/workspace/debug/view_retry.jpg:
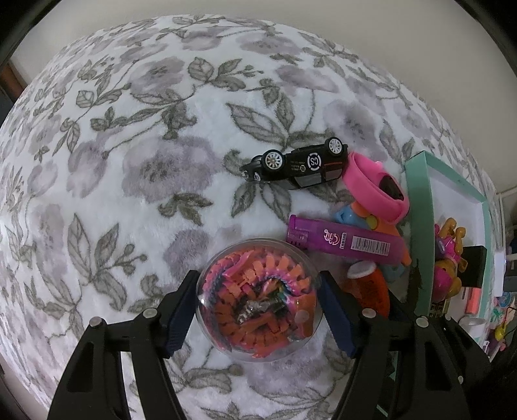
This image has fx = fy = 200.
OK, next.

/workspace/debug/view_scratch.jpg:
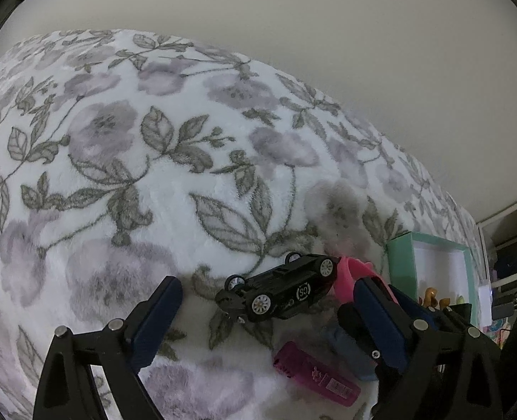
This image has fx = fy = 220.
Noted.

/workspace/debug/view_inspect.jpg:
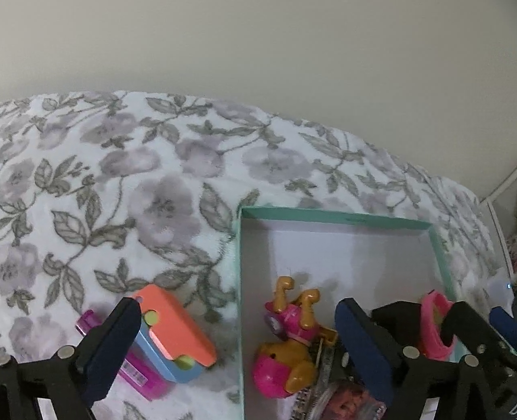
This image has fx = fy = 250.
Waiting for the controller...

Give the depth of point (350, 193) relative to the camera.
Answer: Looks like 271mm.
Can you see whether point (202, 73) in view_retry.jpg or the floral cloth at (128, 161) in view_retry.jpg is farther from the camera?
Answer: The farther one is point (202, 73) in view_retry.jpg.
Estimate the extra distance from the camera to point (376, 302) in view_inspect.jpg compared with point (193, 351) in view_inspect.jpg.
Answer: 65mm.
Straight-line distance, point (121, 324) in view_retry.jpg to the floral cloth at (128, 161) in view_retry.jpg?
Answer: About 117mm apart.
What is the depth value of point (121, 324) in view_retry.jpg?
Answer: Its depth is about 63mm.
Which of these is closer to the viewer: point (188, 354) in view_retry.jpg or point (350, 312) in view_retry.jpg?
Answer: That's point (350, 312) in view_retry.jpg.
